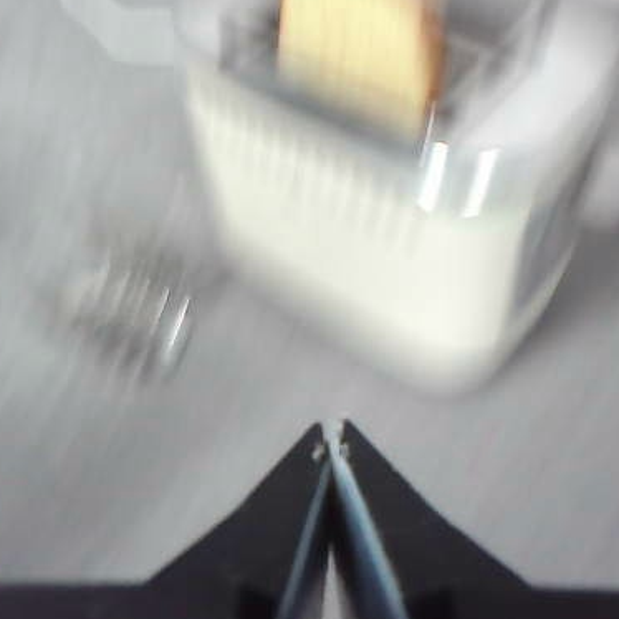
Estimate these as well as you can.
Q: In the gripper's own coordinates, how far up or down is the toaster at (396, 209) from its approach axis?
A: Down 30 millimeters.
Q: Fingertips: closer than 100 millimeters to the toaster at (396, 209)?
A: No.
